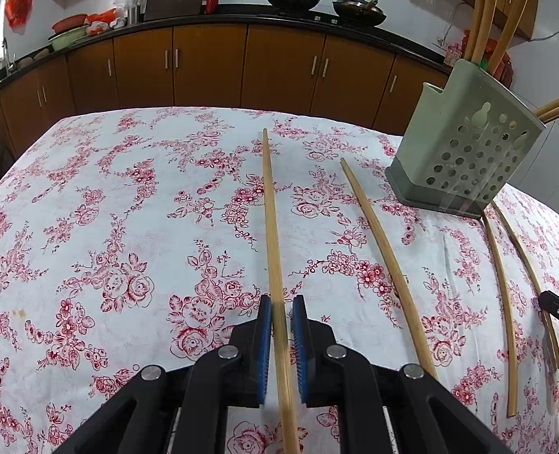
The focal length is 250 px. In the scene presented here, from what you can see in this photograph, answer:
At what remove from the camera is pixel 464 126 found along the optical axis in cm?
14.7

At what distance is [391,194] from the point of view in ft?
0.731

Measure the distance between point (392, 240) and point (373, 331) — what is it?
79 mm

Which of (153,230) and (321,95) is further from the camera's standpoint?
(321,95)

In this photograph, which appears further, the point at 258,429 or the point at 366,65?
the point at 366,65

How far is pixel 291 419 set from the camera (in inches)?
3.58

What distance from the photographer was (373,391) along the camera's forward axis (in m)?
0.053

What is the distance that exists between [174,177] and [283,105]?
1250 mm

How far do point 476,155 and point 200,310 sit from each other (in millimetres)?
248

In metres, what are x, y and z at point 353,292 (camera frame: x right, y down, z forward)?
(0.045, 0.039, 0.144)

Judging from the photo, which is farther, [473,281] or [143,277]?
[473,281]

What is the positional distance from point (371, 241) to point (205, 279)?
11.8 centimetres

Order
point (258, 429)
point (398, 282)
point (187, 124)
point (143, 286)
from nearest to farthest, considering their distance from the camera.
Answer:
point (258, 429), point (143, 286), point (398, 282), point (187, 124)

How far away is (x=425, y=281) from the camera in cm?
15.6

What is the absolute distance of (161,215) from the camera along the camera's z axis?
6.43 inches

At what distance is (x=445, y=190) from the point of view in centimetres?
20.2

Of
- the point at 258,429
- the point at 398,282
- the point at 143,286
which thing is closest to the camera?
the point at 258,429

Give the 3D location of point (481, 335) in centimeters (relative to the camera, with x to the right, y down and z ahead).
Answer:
(15.0, 7.8, 12.8)

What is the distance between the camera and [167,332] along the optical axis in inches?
4.39

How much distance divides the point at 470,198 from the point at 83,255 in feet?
1.129

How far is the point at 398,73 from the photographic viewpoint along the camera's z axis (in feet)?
3.517

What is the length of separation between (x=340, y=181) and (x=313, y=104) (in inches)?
48.16

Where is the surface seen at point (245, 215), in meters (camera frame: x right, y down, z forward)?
(-0.023, -0.008, 0.174)
